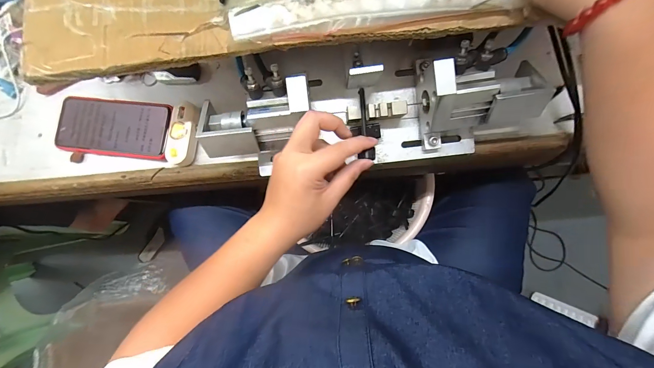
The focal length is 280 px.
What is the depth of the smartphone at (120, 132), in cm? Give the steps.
Edge pixels: (58, 121), (167, 132)
Real span parallel to the image plane ≈ 15.3 cm
Span in the image = √((167 - 58)² + (132 - 121)²) = 110 px
Distance = focal length · real span / span in the image = 280 · 15.3 / 110 = 38.9 cm
